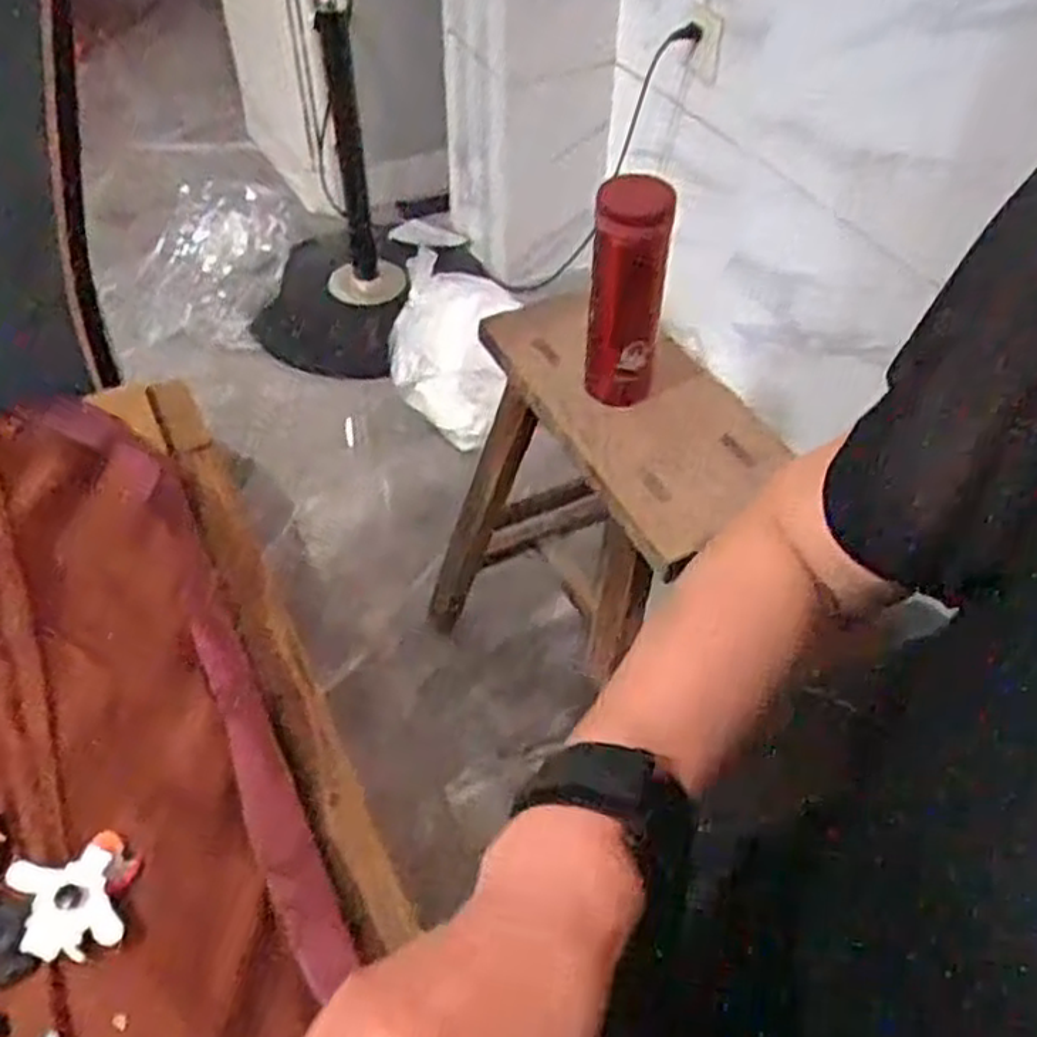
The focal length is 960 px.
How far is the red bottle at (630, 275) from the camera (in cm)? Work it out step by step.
Endpoints: (640, 173), (613, 406)
Actual size ~ 19.3 cm
Size in pixels = sqrt((640 - 613)**2 + (406 - 173)**2) = 235 px
Depth = focal length * actual size / size in pixels = 960 * 19.3 / 235 = 78.8 cm
